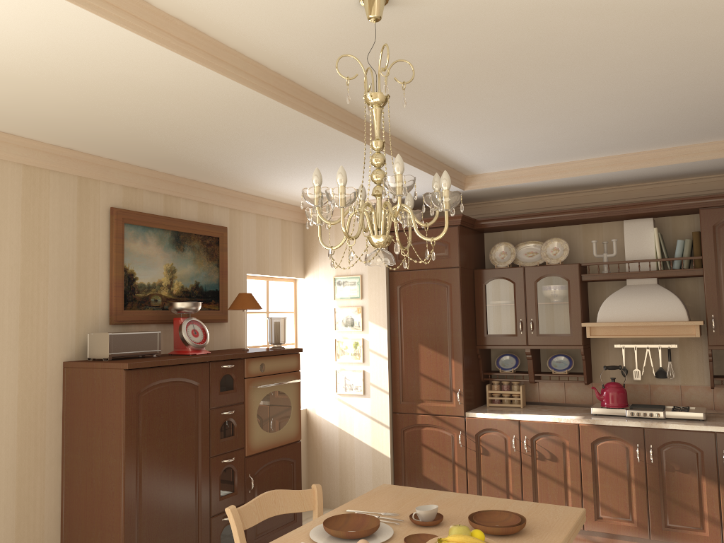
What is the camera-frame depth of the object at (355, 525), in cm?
222.8
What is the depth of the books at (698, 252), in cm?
437.2
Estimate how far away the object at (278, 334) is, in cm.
438.2
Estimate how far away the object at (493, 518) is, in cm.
223.9
